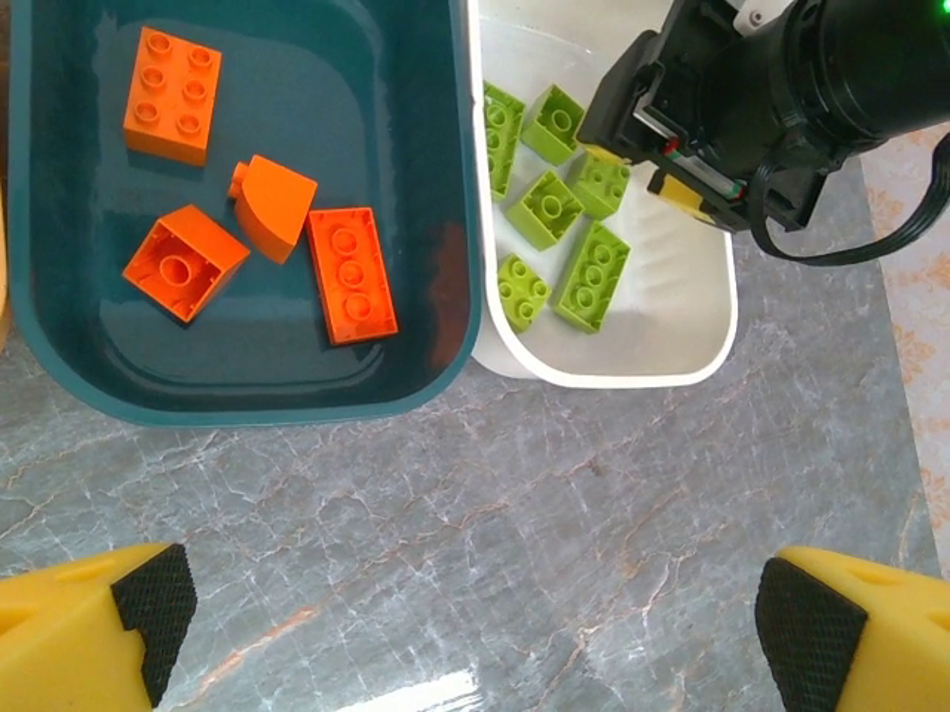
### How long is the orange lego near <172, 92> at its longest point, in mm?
roughly 51 millimetres

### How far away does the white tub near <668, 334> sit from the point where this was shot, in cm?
roughly 35.8 centimetres

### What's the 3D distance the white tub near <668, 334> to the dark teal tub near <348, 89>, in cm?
roughly 23.1 centimetres

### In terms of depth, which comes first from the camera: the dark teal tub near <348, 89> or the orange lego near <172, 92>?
the orange lego

